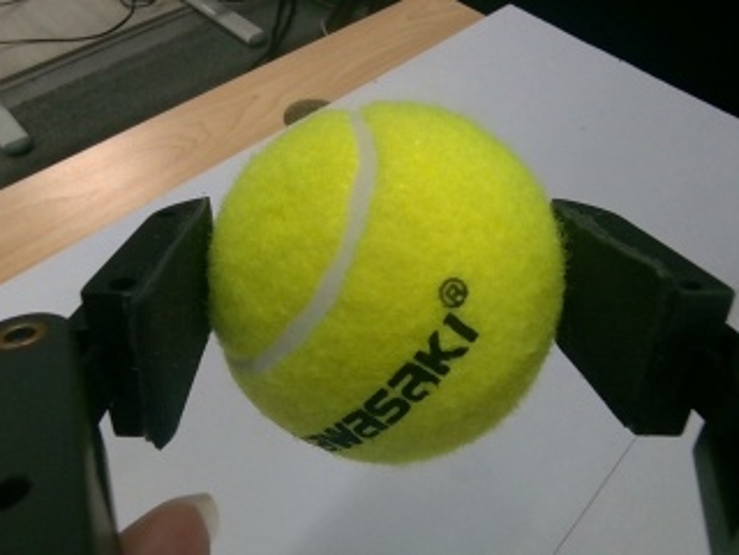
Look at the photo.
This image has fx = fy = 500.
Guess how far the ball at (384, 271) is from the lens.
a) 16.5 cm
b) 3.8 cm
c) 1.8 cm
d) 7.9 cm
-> d)
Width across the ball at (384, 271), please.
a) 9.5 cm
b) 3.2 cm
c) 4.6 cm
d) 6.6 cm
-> d)
